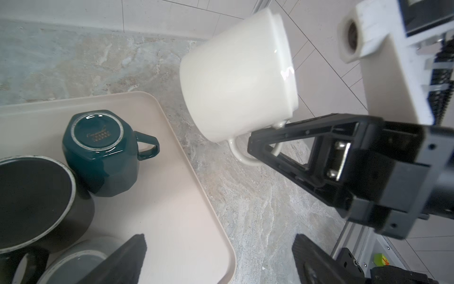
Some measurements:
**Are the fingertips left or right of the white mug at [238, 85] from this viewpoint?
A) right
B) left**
B

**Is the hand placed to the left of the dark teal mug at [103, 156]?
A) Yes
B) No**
B

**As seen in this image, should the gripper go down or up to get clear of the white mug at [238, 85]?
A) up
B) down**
B

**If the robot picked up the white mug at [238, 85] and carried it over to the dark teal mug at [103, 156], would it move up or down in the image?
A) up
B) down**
B

